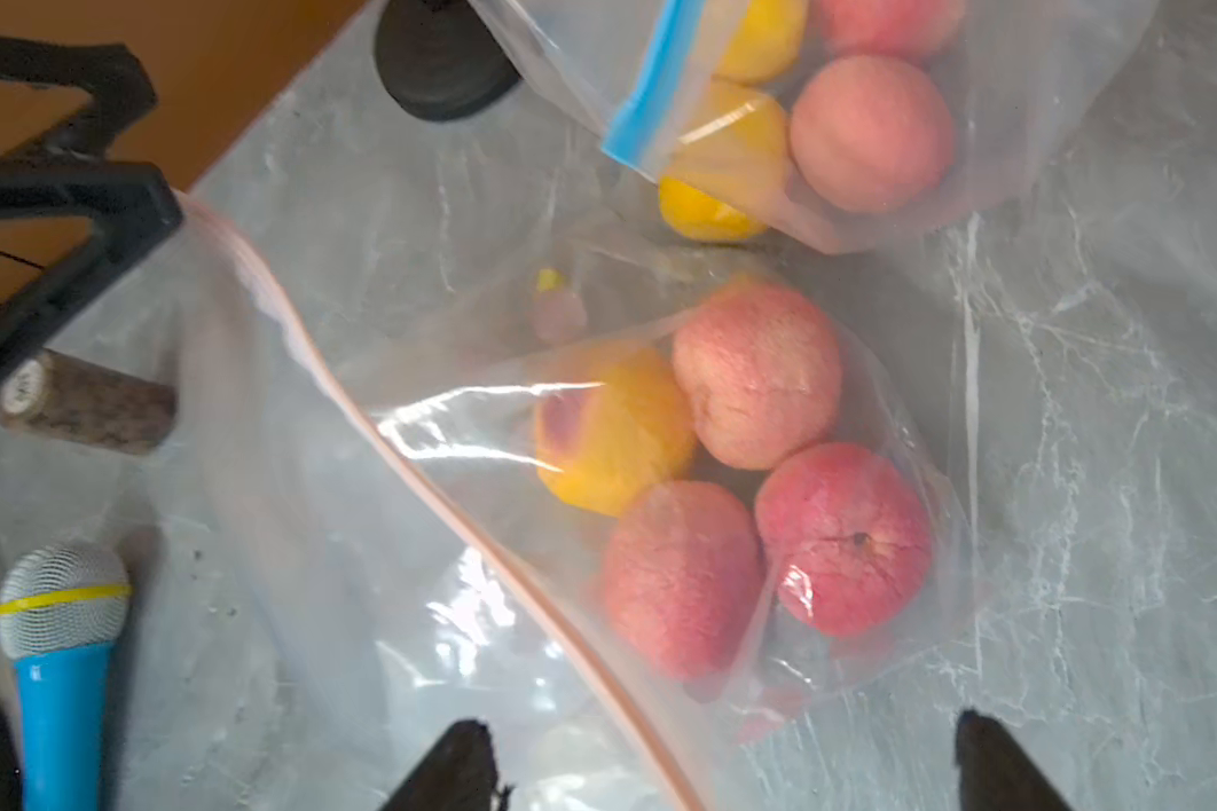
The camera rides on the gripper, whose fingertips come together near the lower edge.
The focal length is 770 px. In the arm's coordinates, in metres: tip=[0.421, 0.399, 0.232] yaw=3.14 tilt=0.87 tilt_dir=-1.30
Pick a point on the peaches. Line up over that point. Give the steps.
Peaches: at (760, 371)
Spot straight below the gripper: (899, 683)
Gap right in the image ≈ -0.038 m
Gap up in the image ≈ 0.099 m
Image right, in the arm's axes = (cos(yaw), sin(yaw)) = (cos(3.14), sin(3.14)) = (-1.000, 0.002)
Image up, in the arm's axes = (-sin(yaw), cos(yaw)) = (-0.002, -1.000)
Move = gap right × image right + gap up × image up = -0.038 × (-1.000, 0.002) + 0.099 × (-0.002, -1.000) = (0.038, -0.099) m
Goal = tip + move = (0.421, 0.399) + (0.038, -0.099) = (0.459, 0.300) m
Length of the move = √(0.038² + (-0.099)²) = 0.106 m
Lined up to begin with (within 0.02 m)? 0.106 ≥ 0.02, so no
